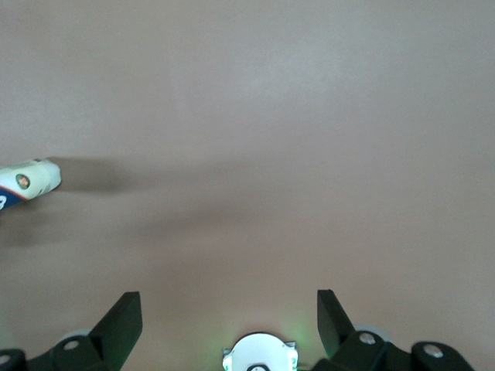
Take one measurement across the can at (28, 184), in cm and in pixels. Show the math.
Real size ≈ 7.0 cm
Edge pixels: (23, 162), (32, 198)
Apparent size = √((32 - 23)² + (198 - 162)²) = 37 px
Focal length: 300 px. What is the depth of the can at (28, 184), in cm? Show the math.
Distance = focal length · real size / apparent size = 300 · 7.0 / 37 = 56.8 cm
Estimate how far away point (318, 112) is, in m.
0.612
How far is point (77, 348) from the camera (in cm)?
10.1
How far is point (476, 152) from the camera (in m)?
0.630
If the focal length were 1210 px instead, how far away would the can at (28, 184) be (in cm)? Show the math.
Distance = focal length · real size / apparent size = 1210 · 7.0 / 37 = 228.9 cm
